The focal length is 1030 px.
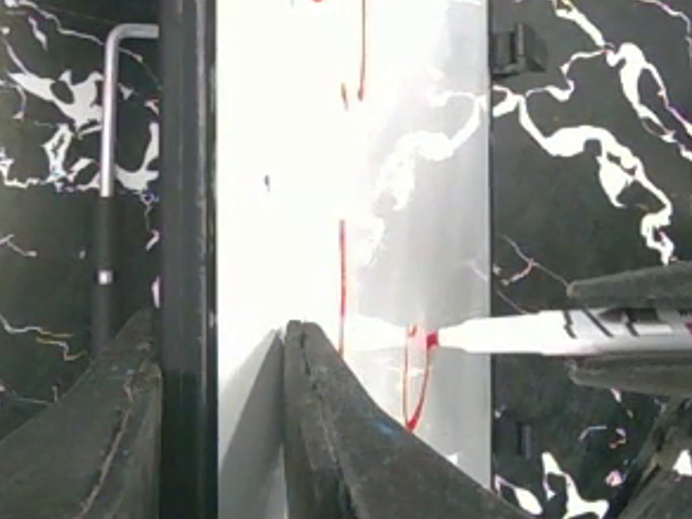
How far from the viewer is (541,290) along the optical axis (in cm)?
43.2

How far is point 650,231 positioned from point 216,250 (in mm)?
368

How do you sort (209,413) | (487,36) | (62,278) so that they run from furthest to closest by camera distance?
(487,36) → (62,278) → (209,413)

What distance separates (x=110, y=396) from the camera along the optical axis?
0.350 ft

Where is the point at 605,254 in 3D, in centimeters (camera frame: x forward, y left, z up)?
(44.5, -10.8, 0.2)

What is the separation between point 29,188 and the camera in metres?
0.347

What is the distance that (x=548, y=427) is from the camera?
1.424 feet

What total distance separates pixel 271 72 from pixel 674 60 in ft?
1.181

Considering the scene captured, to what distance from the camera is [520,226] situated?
16.83 inches

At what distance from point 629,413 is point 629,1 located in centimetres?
17.6

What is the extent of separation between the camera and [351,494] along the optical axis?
8.4 centimetres

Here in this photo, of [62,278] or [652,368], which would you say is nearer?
[652,368]

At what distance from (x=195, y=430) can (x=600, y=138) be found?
35.9 centimetres

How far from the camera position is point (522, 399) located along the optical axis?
428mm

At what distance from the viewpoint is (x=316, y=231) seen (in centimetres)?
16.3

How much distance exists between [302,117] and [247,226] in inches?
1.33

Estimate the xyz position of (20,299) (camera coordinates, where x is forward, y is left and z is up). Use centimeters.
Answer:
(34.6, 11.3, -1.4)

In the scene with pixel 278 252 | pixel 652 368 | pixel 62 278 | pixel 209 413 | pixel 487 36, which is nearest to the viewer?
pixel 209 413

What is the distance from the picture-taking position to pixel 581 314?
0.226m

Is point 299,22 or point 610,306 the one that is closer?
point 299,22

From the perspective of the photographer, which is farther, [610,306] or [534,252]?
[534,252]

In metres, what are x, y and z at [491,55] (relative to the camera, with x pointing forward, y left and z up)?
(0.419, -0.058, 0.083)

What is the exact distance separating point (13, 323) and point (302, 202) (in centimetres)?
22.2
